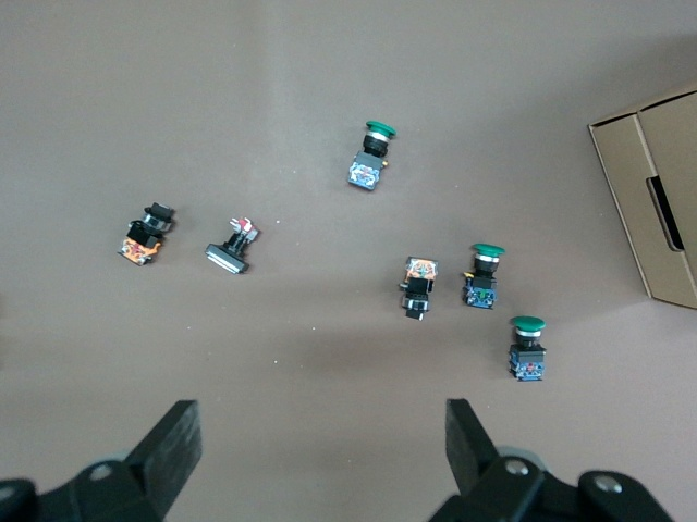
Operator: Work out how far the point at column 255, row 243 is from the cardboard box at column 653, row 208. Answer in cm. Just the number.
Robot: 46.6
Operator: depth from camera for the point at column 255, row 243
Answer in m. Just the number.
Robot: 0.533
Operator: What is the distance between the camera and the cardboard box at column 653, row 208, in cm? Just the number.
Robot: 46.8
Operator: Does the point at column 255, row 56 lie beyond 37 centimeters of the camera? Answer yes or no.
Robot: yes
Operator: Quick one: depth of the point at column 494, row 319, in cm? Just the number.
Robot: 54.5
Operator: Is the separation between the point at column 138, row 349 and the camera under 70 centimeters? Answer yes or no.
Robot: yes
